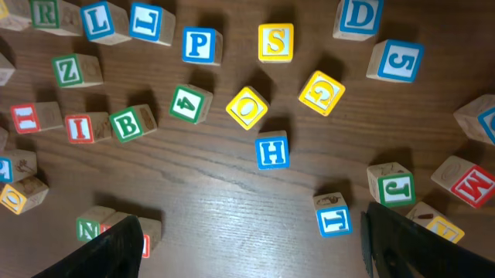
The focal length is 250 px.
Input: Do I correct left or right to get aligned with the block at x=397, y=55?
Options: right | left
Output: right
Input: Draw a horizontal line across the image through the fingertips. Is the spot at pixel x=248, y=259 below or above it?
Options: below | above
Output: below
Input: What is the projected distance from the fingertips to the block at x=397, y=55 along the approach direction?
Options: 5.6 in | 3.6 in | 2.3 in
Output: 5.6 in
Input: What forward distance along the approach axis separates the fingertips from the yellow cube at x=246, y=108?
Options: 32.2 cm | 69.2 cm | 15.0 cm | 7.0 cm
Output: 15.0 cm
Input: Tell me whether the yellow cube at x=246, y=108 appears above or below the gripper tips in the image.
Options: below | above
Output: above
